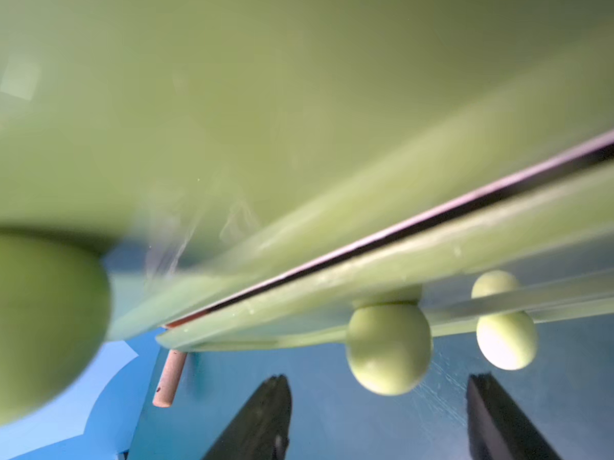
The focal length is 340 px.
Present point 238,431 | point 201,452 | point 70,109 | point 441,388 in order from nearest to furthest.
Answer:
point 70,109 → point 238,431 → point 441,388 → point 201,452

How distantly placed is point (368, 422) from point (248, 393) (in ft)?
0.574

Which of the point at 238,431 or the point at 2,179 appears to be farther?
the point at 238,431

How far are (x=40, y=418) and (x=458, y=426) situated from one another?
0.690 meters

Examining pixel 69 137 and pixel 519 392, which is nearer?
pixel 69 137

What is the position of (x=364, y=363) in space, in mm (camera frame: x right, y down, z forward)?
(16, 33, 94)

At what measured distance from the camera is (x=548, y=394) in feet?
0.498

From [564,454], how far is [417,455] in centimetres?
8.5

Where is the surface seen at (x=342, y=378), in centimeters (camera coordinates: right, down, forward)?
(2.9, 10.5, 27.1)

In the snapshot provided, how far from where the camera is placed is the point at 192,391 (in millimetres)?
501

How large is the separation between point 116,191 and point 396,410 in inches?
8.87

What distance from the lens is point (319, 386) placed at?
0.291 metres

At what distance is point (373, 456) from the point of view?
9.20 inches

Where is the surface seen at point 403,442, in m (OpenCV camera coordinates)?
(0.061, 0.123, 0.216)

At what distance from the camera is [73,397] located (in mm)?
656

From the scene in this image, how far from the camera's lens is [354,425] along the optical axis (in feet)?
0.827

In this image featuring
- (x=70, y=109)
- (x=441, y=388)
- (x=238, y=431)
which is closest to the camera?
(x=70, y=109)

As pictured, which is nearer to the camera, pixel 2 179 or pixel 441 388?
pixel 2 179

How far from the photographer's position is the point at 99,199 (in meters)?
0.050

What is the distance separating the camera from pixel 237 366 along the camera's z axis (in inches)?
16.35

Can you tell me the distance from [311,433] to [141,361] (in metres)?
0.495

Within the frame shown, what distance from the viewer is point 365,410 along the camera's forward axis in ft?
0.808

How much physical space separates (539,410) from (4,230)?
199 millimetres
